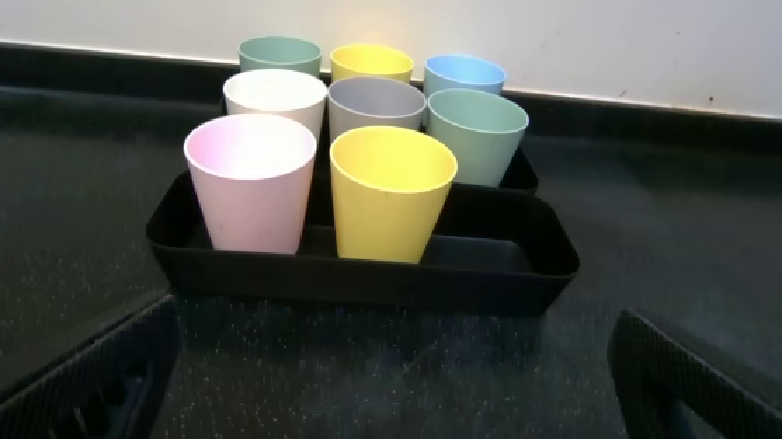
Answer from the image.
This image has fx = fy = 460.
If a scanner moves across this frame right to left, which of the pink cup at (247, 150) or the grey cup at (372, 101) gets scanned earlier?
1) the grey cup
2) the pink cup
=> 1) the grey cup
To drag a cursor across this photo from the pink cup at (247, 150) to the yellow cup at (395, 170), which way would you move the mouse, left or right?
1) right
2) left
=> 1) right
